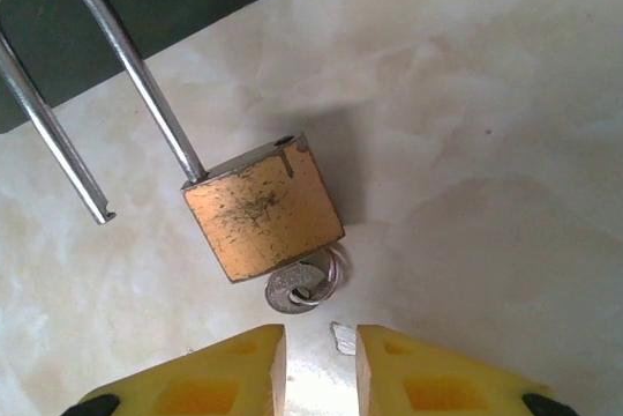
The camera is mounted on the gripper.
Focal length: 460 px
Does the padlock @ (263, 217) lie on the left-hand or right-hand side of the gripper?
Left
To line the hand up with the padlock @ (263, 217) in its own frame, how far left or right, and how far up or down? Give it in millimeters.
Left: 13 millimeters / up: 21 millimeters
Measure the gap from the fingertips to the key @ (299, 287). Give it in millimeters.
22 millimeters
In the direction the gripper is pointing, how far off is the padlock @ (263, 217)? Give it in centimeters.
1.7 centimeters
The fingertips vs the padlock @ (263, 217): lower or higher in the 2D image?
Lower
